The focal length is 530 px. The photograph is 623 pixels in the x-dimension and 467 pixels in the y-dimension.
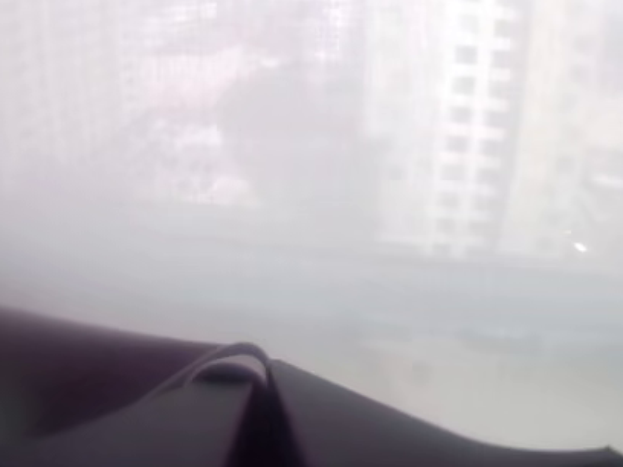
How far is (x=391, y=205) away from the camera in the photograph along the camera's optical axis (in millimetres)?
587

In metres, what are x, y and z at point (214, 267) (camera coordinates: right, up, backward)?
(-0.124, -0.044, -0.668)

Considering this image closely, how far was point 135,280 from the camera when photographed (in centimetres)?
70.1

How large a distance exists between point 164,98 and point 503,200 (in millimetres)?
398

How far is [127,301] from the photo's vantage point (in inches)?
28.44

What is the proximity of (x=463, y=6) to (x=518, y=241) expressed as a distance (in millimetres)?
272

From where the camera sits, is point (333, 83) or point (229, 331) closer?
point (333, 83)

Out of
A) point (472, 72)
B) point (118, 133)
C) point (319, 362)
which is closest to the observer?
point (472, 72)

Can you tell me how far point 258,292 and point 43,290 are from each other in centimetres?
35.9

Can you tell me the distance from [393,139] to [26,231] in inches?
21.05

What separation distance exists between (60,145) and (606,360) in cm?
78.9

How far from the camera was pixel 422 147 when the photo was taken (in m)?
0.547

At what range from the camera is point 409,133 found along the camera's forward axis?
0.541 metres

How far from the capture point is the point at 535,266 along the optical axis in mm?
589

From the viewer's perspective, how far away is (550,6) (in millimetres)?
449

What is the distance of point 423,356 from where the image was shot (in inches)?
26.70

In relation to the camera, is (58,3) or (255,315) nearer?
(58,3)

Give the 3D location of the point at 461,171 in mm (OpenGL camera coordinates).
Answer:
(164, 67, -553)

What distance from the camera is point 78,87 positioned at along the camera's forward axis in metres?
0.573

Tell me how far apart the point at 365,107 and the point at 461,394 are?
1.382ft

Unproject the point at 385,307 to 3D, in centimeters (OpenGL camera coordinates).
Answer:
(9.4, -9.3, -65.3)

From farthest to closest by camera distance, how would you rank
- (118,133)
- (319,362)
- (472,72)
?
(319,362), (118,133), (472,72)

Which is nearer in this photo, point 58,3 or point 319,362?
point 58,3
